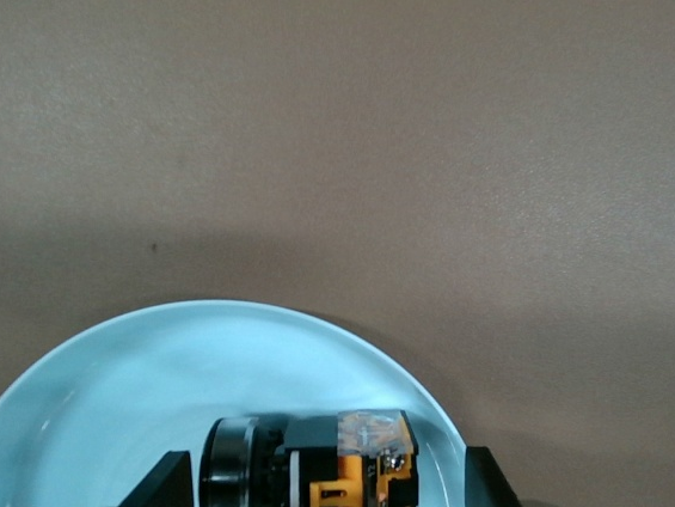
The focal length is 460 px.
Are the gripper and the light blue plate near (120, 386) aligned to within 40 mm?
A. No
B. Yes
A.
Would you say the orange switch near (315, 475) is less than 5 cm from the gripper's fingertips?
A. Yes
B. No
A.
